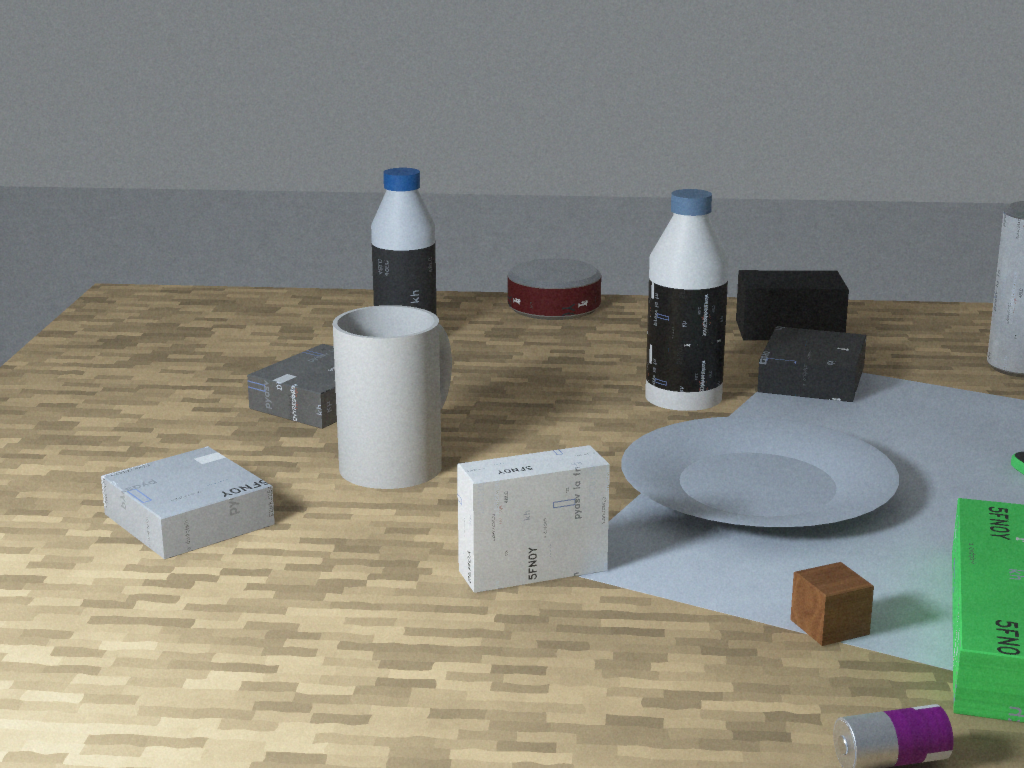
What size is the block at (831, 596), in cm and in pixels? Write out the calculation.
Actual size ≈ 4.6 cm
Endpoints: (829, 643), (834, 563)
Size in pixels = √((834 - 829)² + (643 - 563)²) = 80 px
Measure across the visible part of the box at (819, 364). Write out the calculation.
Actual size ≈ 7.7 cm
Endpoints: (760, 359), (862, 368)
Size in pixels = √((862 - 760)² + (368 - 359)²) = 102 px
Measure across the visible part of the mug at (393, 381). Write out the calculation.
Actual size ≈ 12.7 cm
Endpoints: (390, 305), (398, 487)
Size in pixels = √((398 - 390)² + (487 - 305)²) = 182 px
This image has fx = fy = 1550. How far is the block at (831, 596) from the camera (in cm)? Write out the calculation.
Depth = focal length · actual size / size in pixels = 1550 · 4.6 / 80 = 89.1 cm
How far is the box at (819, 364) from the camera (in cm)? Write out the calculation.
Depth = focal length · actual size / size in pixels = 1550 · 7.7 / 102 = 117.0 cm
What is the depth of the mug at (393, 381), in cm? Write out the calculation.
Depth = focal length · actual size / size in pixels = 1550 · 12.7 / 182 = 108.2 cm
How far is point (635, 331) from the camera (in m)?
1.353
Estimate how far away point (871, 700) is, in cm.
79.7
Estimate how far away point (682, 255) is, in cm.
113.9
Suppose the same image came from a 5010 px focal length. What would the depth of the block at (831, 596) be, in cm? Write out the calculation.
Depth = focal length · actual size / size in pixels = 5010 · 4.6 / 80 = 288.1 cm
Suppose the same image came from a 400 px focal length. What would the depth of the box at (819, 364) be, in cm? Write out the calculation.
Depth = focal length · actual size / size in pixels = 400 · 7.7 / 102 = 30.2 cm
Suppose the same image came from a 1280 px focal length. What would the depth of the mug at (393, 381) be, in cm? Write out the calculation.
Depth = focal length · actual size / size in pixels = 1280 · 12.7 / 182 = 89.3 cm
